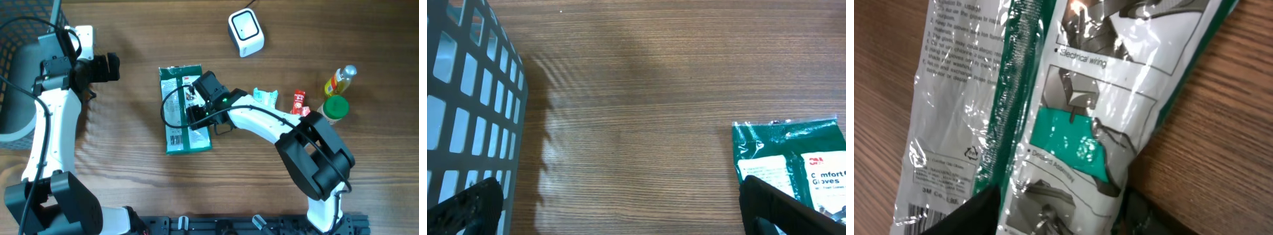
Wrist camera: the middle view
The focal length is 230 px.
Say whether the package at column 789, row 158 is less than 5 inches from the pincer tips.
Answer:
No.
